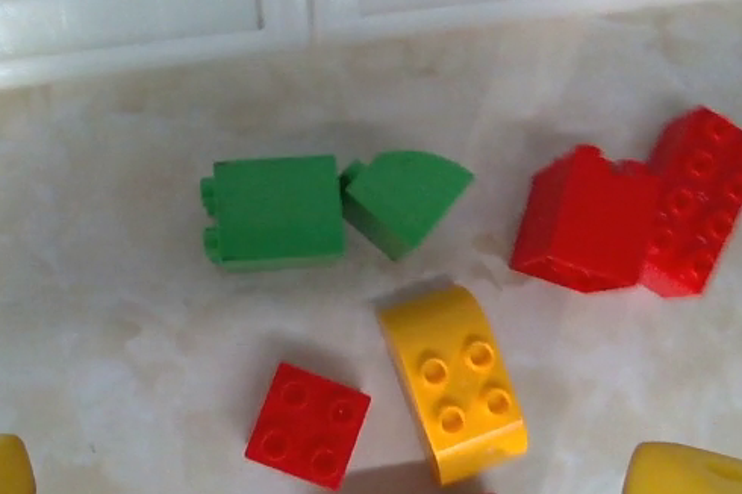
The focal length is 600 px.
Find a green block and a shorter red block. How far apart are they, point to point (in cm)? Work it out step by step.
Green block: pixel (277, 211), depth: about 18.2 cm
Shorter red block: pixel (311, 415), depth: about 18.7 cm
Offset in the image plane: about 6.4 cm
Depth offset = 18.7 - 18.2 = 0.5 cm
Total distance = sqrt(offset in the image plane^2 + depth offset^2) = sqrt(6.4^2 + 0.5^2) = 6.4 cm
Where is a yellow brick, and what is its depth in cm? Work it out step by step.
Position in the image: (439, 335)
Edges: (423, 296), (487, 466)
Size in the image = sqrt((487 - 423)^2 + (466 - 296)^2) = 182 px
True size: about 5.9 cm
Depth = focal length * true size / size in the image = 600 * 5.9 / 182 = 19.5 cm
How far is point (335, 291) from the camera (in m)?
0.213
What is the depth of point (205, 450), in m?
0.201
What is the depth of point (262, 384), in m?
0.206
